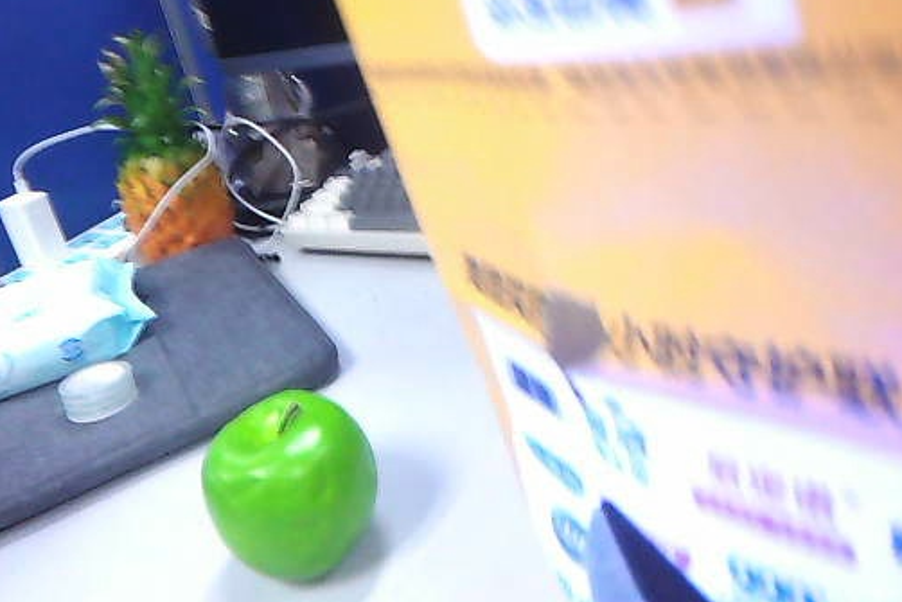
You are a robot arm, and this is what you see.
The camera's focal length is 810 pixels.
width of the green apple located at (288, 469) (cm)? 7.9 centimetres
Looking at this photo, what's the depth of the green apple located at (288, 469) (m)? 0.357 metres
